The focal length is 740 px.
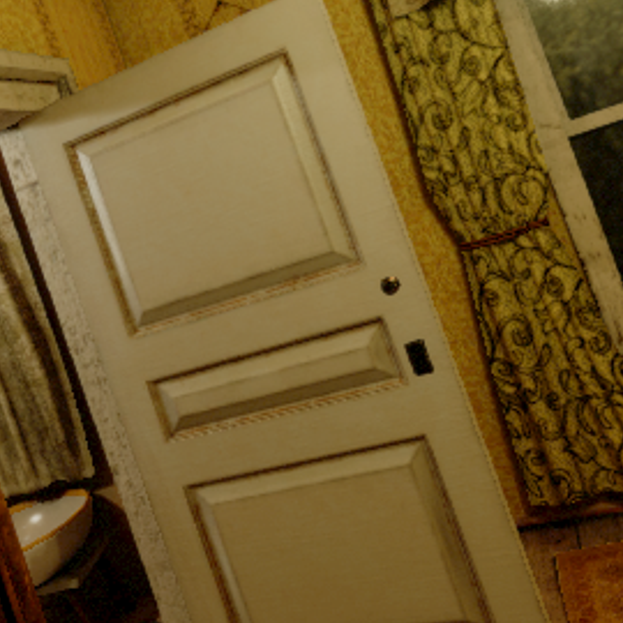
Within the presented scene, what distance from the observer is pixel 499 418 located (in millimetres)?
3139

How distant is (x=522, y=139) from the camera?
274 centimetres

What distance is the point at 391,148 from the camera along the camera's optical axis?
2.96 m

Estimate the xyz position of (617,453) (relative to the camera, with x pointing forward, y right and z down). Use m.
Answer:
(2.94, 1.08, 0.48)

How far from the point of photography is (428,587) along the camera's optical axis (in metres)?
2.42

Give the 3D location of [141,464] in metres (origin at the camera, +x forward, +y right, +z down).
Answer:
(2.57, -0.59, 0.50)

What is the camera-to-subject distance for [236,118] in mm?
2199

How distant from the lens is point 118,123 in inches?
90.7

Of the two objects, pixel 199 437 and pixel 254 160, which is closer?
pixel 254 160

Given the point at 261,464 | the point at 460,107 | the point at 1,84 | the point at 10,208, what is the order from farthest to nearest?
the point at 10,208, the point at 460,107, the point at 261,464, the point at 1,84

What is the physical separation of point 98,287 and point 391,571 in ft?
4.17

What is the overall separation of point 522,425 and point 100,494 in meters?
2.00

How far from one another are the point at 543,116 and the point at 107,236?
1663 millimetres

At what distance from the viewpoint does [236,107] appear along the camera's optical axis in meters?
2.19

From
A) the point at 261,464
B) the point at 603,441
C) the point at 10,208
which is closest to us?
the point at 261,464

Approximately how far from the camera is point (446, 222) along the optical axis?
9.81ft

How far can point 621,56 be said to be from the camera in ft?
9.14

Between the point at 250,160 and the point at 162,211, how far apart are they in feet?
1.13

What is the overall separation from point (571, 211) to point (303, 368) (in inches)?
48.7

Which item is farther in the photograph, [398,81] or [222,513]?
[398,81]

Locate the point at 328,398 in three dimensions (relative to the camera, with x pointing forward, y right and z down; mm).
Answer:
(2369, 40, 248)

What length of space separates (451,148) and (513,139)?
0.22 meters

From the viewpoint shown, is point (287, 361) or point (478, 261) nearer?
point (287, 361)
